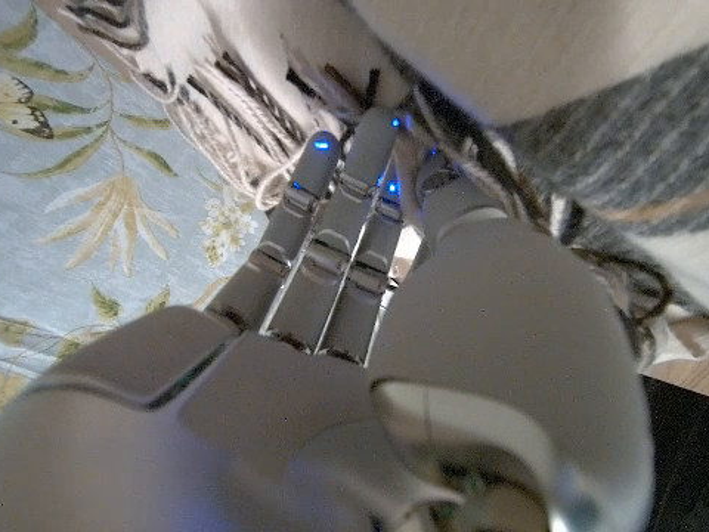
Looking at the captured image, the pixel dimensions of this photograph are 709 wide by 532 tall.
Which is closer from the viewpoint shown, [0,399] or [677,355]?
[677,355]

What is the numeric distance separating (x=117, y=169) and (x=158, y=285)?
0.412ft

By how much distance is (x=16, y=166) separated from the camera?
30.9cm

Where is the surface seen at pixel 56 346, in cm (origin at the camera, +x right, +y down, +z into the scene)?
(-30.5, 7.7, 34.5)

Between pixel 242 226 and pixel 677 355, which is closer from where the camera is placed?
pixel 677 355

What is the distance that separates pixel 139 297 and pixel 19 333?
0.100 m

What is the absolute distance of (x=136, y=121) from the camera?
0.365 meters

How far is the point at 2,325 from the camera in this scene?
31.6 cm

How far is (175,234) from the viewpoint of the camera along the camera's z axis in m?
0.407

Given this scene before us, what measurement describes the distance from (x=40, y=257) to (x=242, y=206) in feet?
0.696

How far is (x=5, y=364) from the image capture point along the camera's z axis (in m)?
0.321

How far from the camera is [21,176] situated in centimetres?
31.2

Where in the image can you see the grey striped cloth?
(655, 133)

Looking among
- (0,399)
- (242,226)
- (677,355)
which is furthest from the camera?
(242,226)

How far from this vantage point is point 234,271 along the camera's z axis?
46.6 cm

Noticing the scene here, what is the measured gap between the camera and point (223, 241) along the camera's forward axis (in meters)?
0.451

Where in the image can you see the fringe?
[234,110]

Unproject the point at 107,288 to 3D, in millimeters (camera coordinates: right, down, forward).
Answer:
(-270, 24, 367)

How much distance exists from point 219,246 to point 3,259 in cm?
19.6
